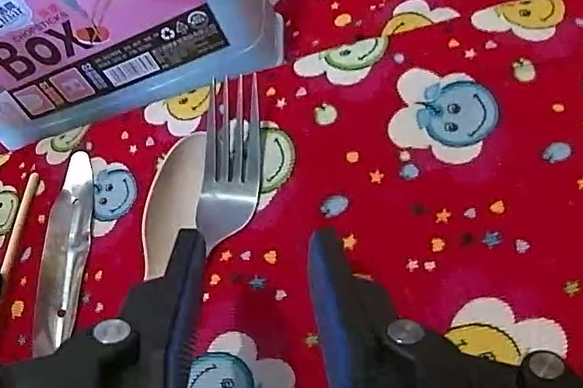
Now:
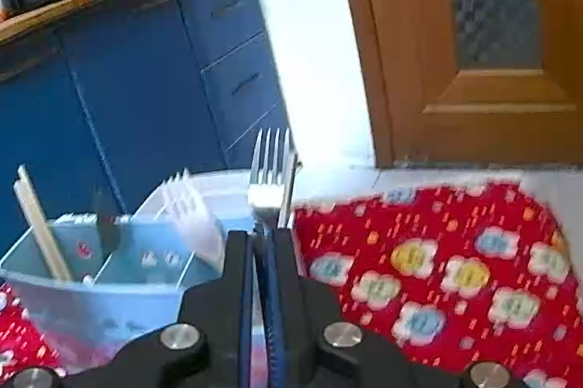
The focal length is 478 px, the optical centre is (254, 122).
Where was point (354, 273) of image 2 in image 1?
out of view
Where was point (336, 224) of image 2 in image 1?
out of view
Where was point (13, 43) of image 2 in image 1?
out of view
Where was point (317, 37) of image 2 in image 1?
out of view
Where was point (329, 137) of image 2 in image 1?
out of view
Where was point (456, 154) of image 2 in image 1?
out of view
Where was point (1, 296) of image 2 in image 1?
out of view
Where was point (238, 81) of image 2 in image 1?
out of view
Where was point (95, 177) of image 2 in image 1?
out of view
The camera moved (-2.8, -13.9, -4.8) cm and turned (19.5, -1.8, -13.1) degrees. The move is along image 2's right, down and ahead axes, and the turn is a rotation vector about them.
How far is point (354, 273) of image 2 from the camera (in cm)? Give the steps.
Match in image 1: out of view, so can't triangulate
Depth by eye ~ 39.0 cm
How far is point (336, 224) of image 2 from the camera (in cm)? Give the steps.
Match in image 1: out of view, so can't triangulate
Depth by eye ~ 44.0 cm
